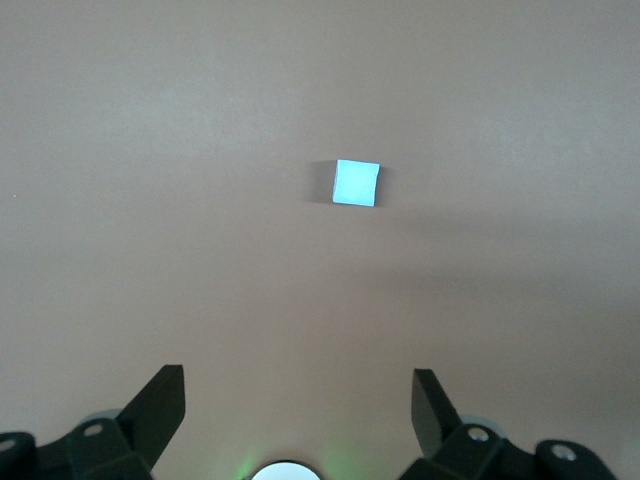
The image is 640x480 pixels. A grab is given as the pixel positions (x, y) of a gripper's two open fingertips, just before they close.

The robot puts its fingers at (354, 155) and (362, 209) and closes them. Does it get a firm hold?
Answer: Yes

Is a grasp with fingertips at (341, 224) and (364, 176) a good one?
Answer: No

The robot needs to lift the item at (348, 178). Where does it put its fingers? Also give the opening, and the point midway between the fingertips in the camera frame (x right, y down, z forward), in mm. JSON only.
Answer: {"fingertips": [[328, 179], [379, 186]], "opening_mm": 79, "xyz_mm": [47, -94, 593]}

